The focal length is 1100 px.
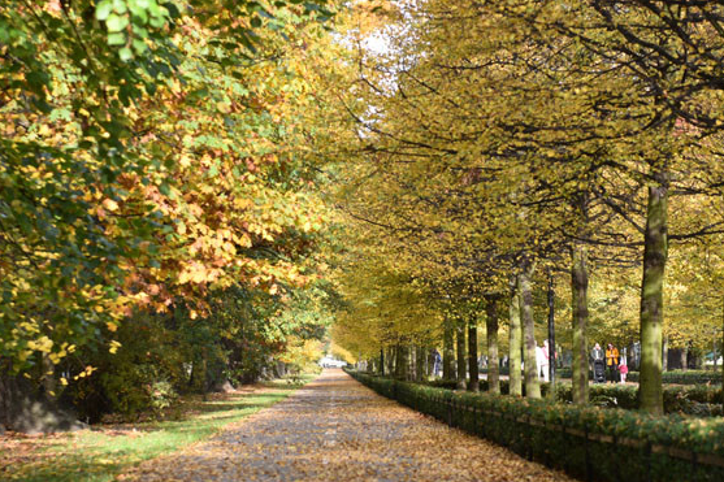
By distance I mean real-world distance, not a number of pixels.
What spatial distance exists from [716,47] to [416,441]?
911 cm

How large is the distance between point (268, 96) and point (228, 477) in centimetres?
742

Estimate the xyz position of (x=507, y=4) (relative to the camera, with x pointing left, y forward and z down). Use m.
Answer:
(-1.73, 13.19, -2.83)

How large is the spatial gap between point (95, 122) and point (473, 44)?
6.01 meters

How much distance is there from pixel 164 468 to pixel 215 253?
368cm

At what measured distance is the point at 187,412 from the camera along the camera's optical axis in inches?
1244

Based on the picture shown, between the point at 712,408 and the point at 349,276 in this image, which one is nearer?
the point at 712,408

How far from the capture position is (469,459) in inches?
632

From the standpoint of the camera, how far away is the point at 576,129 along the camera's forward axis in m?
14.3

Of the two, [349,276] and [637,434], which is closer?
[637,434]

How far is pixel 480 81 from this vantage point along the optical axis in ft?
48.6

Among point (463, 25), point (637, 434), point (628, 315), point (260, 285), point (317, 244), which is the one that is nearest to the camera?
point (637, 434)

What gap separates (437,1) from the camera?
45.4 ft

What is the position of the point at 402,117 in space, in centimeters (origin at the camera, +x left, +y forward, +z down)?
(-58, 1583, -178)

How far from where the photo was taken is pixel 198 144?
14.7 m

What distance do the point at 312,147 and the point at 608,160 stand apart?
17.2 feet

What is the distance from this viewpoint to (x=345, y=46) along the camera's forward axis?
21.6 m

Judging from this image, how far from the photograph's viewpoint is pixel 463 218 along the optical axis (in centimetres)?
2113

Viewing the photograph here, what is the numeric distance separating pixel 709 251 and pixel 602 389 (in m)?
9.43

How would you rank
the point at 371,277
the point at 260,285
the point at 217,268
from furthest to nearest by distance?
the point at 371,277, the point at 260,285, the point at 217,268

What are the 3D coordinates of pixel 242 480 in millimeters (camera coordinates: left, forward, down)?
(1485, 13539, 2966)

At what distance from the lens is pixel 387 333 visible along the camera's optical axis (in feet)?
139
